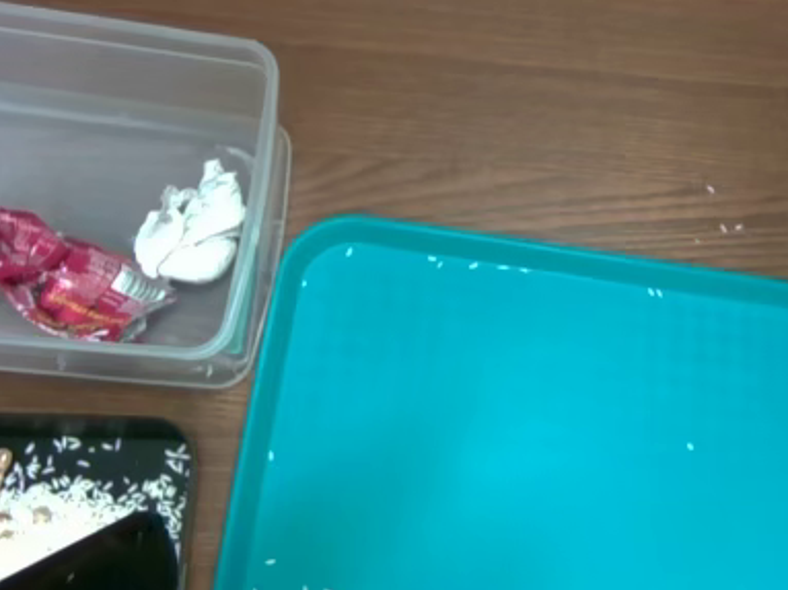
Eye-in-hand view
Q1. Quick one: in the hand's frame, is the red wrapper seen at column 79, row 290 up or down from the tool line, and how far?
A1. Down 10 centimeters

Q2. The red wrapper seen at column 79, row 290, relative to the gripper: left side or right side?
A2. Left

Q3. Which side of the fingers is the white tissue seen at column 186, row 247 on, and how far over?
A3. Left 19 centimeters

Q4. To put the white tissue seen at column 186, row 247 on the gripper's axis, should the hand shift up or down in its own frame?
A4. Down

